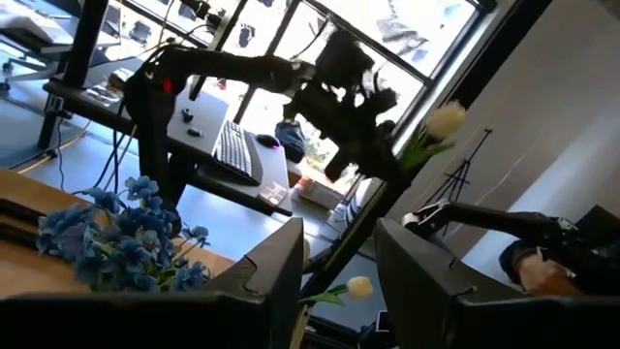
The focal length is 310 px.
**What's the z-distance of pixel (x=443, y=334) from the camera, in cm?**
6.4 centimeters.

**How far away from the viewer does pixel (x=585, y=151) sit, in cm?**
294.9 centimeters.

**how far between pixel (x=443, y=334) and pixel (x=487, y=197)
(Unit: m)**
3.983 meters.

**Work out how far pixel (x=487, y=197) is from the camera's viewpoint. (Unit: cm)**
353.0 centimeters.

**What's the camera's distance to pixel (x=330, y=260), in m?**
0.630 meters.

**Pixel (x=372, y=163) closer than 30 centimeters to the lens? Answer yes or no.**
No.

